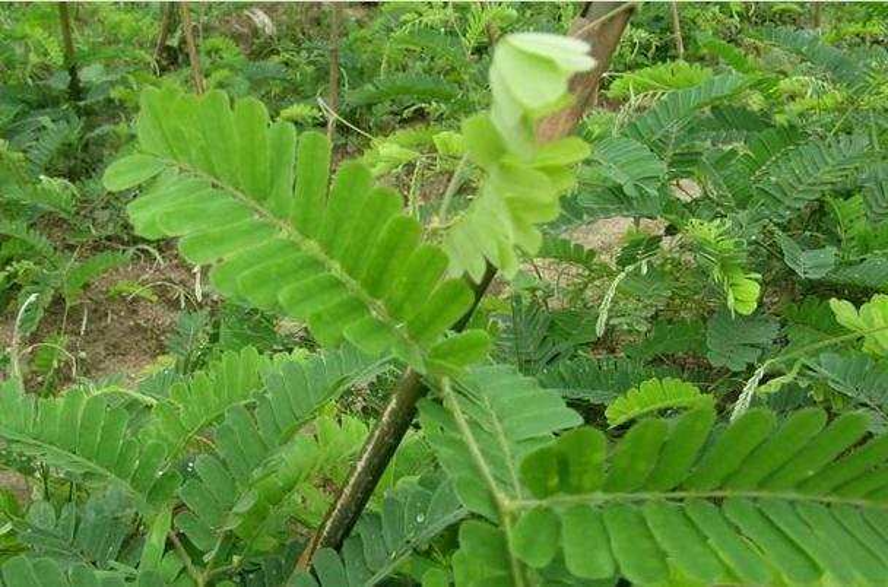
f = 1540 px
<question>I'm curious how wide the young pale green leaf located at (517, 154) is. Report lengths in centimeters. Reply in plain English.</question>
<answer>I'd estimate 2.3 cm.</answer>
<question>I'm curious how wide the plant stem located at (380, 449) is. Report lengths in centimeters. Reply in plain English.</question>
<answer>Something like 0.7 cm.</answer>
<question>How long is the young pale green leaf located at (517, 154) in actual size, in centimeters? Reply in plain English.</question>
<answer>Estimated 5.1 cm.</answer>
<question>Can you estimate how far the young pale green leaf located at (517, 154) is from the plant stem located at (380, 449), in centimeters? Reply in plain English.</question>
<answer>About 11.7 cm apart.</answer>
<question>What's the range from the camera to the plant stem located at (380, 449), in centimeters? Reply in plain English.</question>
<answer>Estimated at 39.4 cm.</answer>
